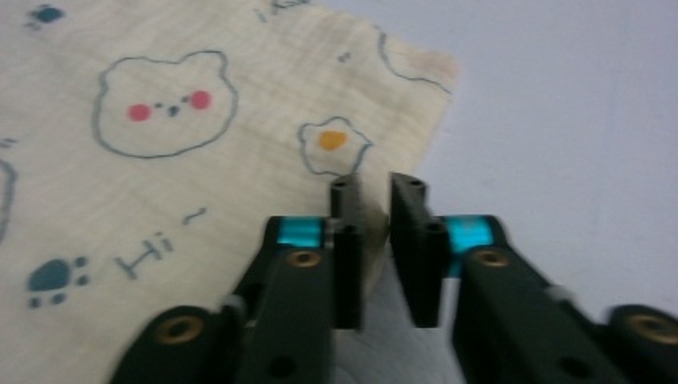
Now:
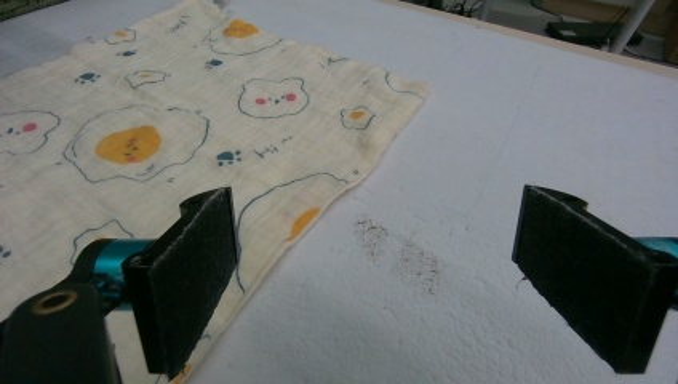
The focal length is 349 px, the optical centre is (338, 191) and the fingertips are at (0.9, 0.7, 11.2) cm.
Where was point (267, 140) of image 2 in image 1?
[151, 220]
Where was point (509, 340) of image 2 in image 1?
out of view
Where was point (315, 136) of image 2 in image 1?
[255, 203]
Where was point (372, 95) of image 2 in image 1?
[358, 90]
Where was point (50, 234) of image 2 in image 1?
out of view
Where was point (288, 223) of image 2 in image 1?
out of view
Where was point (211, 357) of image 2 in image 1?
out of view
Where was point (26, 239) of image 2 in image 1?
out of view
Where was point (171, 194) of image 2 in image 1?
out of view
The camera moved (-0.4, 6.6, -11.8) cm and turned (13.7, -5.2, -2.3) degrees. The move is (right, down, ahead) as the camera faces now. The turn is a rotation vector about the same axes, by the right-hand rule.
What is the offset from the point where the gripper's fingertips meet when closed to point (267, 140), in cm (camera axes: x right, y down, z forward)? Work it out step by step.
Match in image 1: (151, 220)
Lens distortion: small
Corrected for the turn = (151, 220) rotated by (-13.7, 5.2, 2.3) degrees = (180, 297)
Shift in y = 297 - 140 = 157 px
Pixels from centre = 297 - 191 = 106 px
Depth = (focal length · move down - pixels from centre · move ahead) / shift = (349 · 6.6 - 106 · (-11.8)) / 157 = (2303.4 - (-1250.8)) / 157 = 3554.2 / 157 = 22.6 cm
Right of the camera = (x - centre x) · depth / focal length = (267 - 338) · 22.6 / 349 = -4.6 cm
Down from the camera = (y - centre y) · depth / focal length = (140 - 191) · 22.6 / 349 = -3.3 cm
From the fingertips = (right, down, depth) - fingertips = (-4.6, -3.3, 22.6) - (0.9, 0.7, 11.2) = (-5.5, -4.0, 11.4) cm
If I closed now, would that point be between the fingertips? no
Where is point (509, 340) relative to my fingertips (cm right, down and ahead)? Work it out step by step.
Match in image 1: out of view, so can't triangulate
Estimated depth ≈ 14.4 cm
Right of the camera = (x - centre x) · depth / focal length = (509 - 338) · 14.4 / 349 = 7.1 cm
Down from the camera = (y - centre y) · depth / focal length = (340 - 191) · 14.4 / 349 = 6.1 cm
From the fingertips = (right, down, depth) - fingertips = (7.1, 6.1, 14.4) - (0.9, 0.7, 11.2) = (6.2, 5.4, 3.2) cm
If I closed now, would that point be between the fingertips? no
